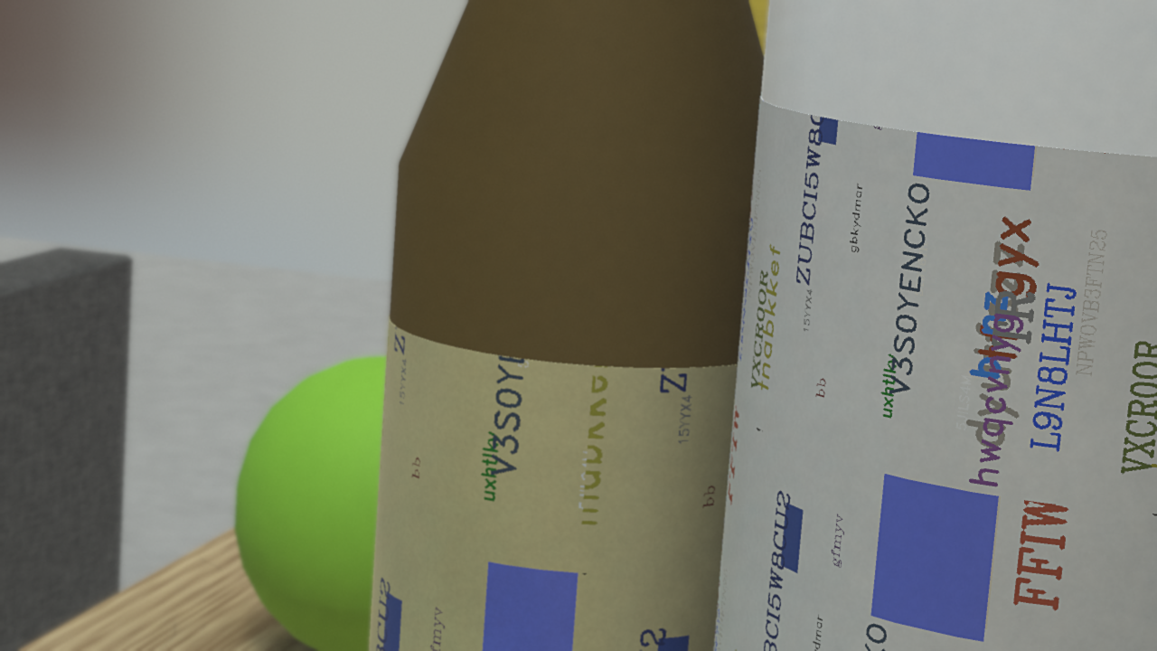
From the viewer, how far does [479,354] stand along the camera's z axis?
13.34 inches

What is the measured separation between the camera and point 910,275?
27.6 cm

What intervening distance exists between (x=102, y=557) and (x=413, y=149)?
1.982 meters

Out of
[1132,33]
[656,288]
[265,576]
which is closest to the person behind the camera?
[1132,33]

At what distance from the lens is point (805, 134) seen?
0.946ft

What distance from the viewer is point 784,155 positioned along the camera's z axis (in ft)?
0.964

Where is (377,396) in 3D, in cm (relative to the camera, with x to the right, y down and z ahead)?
(-4.5, 1.6, 53.9)

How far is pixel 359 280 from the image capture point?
526.8 cm

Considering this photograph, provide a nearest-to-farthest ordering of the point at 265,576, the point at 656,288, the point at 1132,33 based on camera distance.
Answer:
1. the point at 1132,33
2. the point at 656,288
3. the point at 265,576

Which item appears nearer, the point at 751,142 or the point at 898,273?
the point at 898,273

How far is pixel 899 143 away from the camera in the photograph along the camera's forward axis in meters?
0.275

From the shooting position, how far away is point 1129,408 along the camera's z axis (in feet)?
0.880

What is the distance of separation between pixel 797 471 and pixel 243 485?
27.9cm

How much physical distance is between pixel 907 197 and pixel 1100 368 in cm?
2.9

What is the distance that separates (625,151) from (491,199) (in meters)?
0.020

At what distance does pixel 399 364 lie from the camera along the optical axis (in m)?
0.353

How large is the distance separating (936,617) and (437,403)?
9.3cm

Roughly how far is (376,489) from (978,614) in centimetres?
26.7

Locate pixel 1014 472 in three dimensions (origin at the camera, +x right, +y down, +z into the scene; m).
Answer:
(0.049, 0.017, 0.272)

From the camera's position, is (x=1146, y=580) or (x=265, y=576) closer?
(x=1146, y=580)

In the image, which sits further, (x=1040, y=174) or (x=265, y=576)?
(x=265, y=576)

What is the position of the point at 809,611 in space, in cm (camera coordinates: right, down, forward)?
(2.8, 3.4, 29.0)

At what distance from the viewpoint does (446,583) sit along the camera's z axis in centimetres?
34.6
